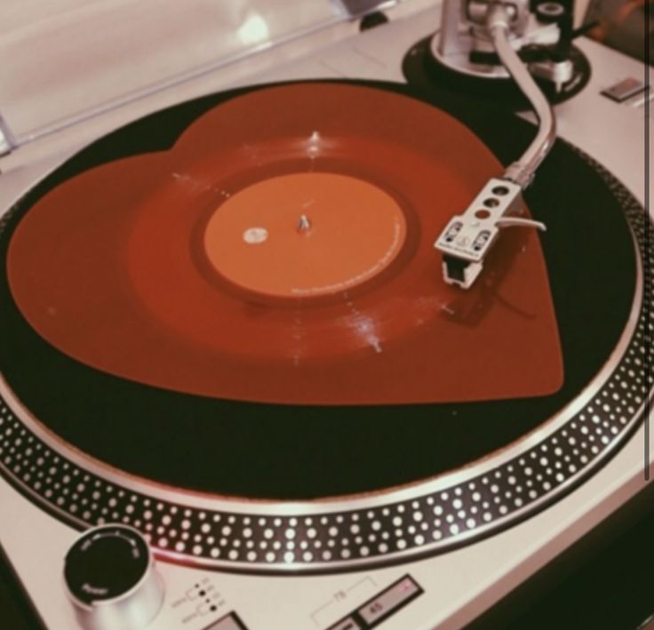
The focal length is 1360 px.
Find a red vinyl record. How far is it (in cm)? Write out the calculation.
Position in the image: (288, 260)
Edge pixels: (12, 243), (546, 274)
Span in the image = sqrt((546 - 12)**2 + (274 - 243)**2) = 535 px
Physical span ~ 25.0 cm
Depth = focal length * physical span / span in the image = 1360 * 25.0 / 535 = 63.6 cm
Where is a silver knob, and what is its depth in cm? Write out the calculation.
Position in the image: (113, 579)
Edge pixels: (95, 527), (130, 629)
Span in the image = sqrt((130 - 95)**2 + (629 - 527)**2) = 108 px
Physical span ~ 3.9 cm
Depth = focal length * physical span / span in the image = 1360 * 3.9 / 108 = 49.1 cm
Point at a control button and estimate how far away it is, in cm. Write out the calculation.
Position in the image: (389, 601)
Edge pixels: (362, 618), (416, 584)
Span in the image = sqrt((416 - 362)**2 + (618 - 584)**2) = 64 px
Physical span ~ 2.4 cm
Depth = focal length * physical span / span in the image = 1360 * 2.4 / 64 = 51.0 cm
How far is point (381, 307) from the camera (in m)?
0.602
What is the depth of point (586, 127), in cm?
73.7
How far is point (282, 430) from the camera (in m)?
0.548
